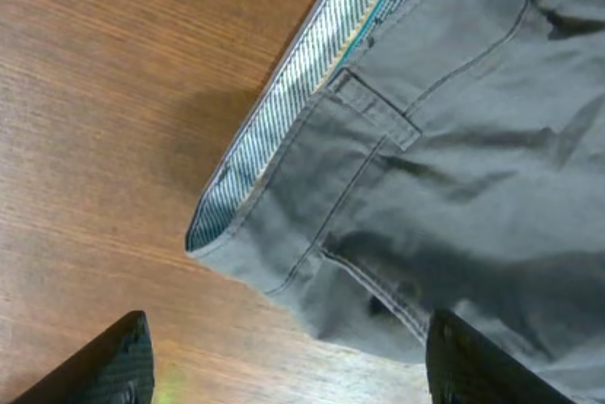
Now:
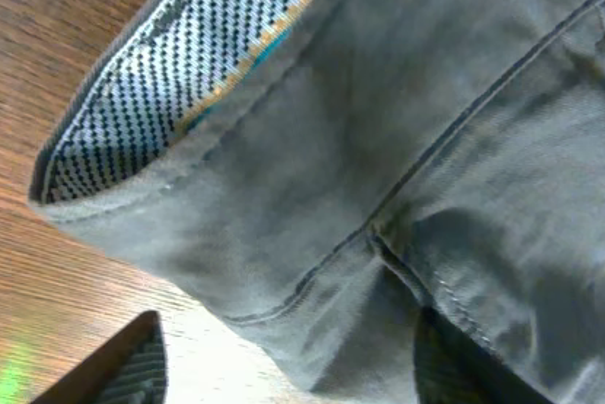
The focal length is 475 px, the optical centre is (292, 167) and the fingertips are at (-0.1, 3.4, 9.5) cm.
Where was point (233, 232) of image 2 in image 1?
[255, 253]
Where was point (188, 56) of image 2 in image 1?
[233, 186]
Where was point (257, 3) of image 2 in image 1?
[254, 162]
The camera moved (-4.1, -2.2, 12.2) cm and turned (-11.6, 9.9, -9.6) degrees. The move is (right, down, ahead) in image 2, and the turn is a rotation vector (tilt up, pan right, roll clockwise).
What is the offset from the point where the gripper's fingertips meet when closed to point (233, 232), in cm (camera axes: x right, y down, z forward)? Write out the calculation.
Same point in image 1: (255, 253)
Lens distortion: small
Corrected for the turn = (255, 253) rotated by (11.6, -9.9, 9.6) degrees = (166, 143)
Shift in y = 143 - 232 = -89 px
Pixels from centre = 143 - 167 = -24 px
Depth = (focal length * move down - pixels from centre * move ahead) / shift = (475 * (-2.2) - (-24) * 12.2) / (-89) = (-1045 - (-292.8)) / (-89) = -752.2 / (-89) = 8.5 cm
Right of the camera = (x - centre x) * depth / focal length = (233 - 292) * 8.5 / 475 = -1.1 cm
Down from the camera = (y - centre y) * depth / focal length = (232 - 167) * 8.5 / 475 = 1.2 cm
From the fingertips = (right, down, depth) - fingertips = (-1.1, 1.2, 8.5) - (-0.1, 3.4, 9.5) = (-1.0, -2.2, -1.0) cm
Between the fingers? no
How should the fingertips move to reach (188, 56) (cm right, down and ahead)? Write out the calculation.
Same point in image 1: (233, 186)
Lens distortion: small, but there's too little parallax to triangulate reliably
Depth: about 8.4 cm
Right of the camera = (x - centre x) * depth / focal length = (188 - 292) * 8.4 / 475 = -1.8 cm
Down from the camera = (y - centre y) * depth / focal length = (56 - 167) * 8.4 / 475 = -2.0 cm
From the fingertips = (right, down, depth) - fingertips = (-1.8, -2.0, 8.4) - (-0.1, 3.4, 9.5) = (-1.7, -5.4, -1.1) cm
Between the fingers? no
